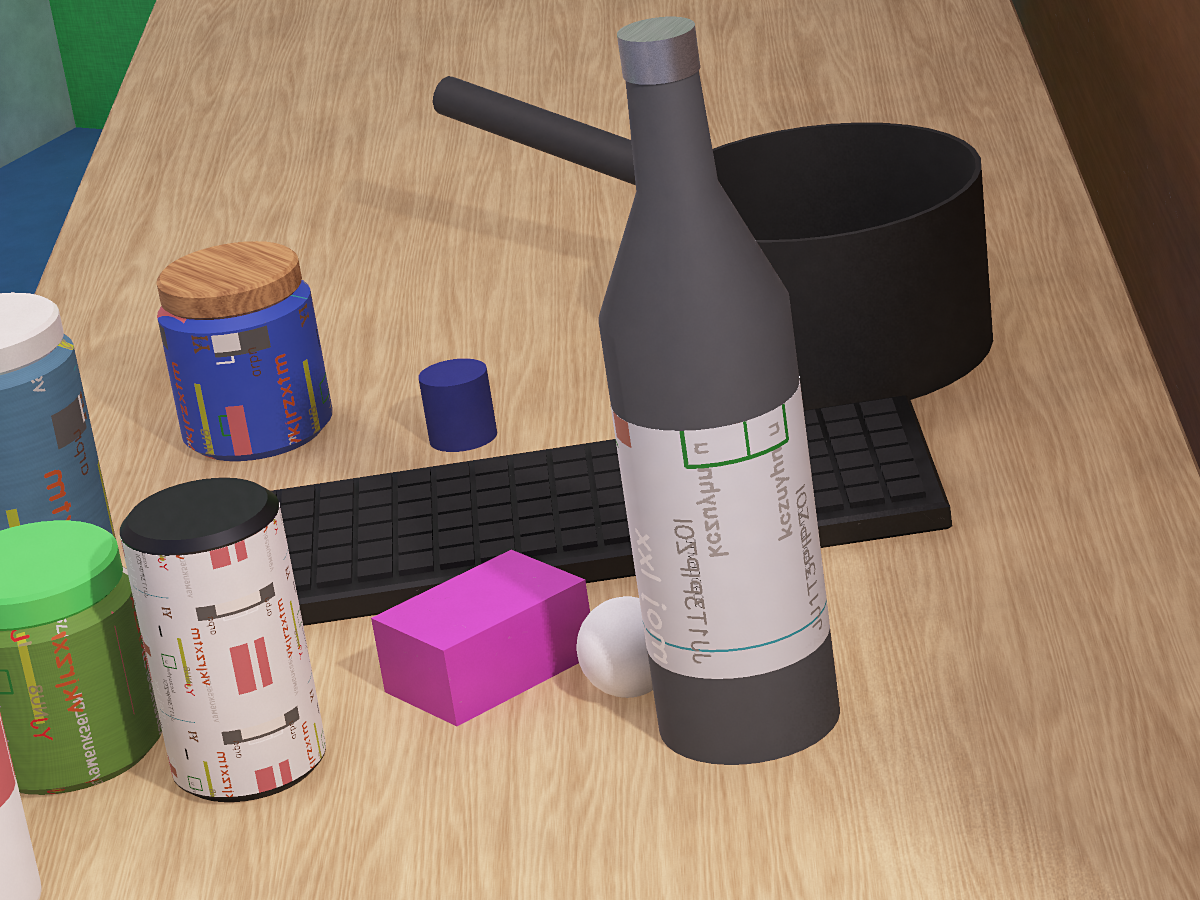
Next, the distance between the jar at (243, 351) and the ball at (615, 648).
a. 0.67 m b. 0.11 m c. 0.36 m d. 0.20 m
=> c.
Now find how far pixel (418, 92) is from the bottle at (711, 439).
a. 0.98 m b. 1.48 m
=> a.
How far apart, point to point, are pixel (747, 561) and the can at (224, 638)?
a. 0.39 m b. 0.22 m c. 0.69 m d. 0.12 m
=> b.
